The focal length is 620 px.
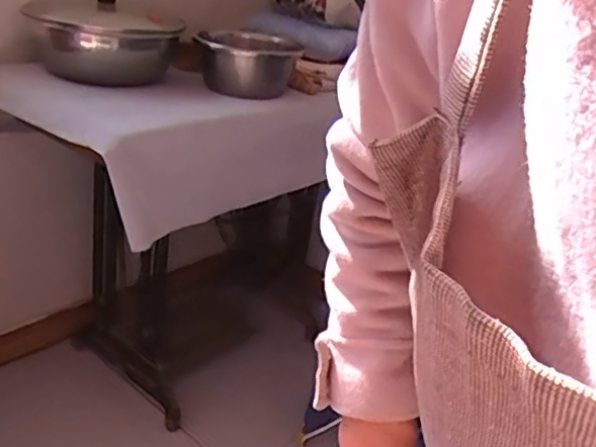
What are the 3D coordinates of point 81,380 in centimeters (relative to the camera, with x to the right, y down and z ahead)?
(-54.3, 39.5, 154.9)

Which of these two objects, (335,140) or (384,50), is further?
(335,140)

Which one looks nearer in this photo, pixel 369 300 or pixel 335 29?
pixel 369 300

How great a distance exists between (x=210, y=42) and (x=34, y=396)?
925mm

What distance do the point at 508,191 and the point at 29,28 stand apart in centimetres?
126.4

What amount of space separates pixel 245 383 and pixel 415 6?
1.423 metres

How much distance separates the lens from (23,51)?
1227 mm

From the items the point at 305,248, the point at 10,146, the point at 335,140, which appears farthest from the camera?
the point at 305,248

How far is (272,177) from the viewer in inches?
45.98

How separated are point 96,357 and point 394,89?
1.494 metres

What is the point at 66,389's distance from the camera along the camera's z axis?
1.511m

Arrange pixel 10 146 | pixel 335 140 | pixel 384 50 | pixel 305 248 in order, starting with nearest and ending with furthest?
pixel 384 50 → pixel 335 140 → pixel 10 146 → pixel 305 248

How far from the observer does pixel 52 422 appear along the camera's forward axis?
142.5 cm

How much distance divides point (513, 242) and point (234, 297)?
5.330 ft

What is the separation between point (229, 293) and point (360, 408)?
55.28 inches

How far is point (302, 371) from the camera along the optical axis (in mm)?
1676

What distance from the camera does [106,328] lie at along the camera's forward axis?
154.9cm

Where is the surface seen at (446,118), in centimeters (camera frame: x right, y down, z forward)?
(5.2, -3.7, 21.6)

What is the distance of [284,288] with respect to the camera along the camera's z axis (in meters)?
1.825

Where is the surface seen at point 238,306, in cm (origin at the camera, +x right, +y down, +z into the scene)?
(-17.3, 24.2, 179.0)

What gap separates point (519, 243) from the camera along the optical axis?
20.5 centimetres

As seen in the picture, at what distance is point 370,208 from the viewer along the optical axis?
1.328ft

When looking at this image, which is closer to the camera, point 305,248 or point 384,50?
point 384,50
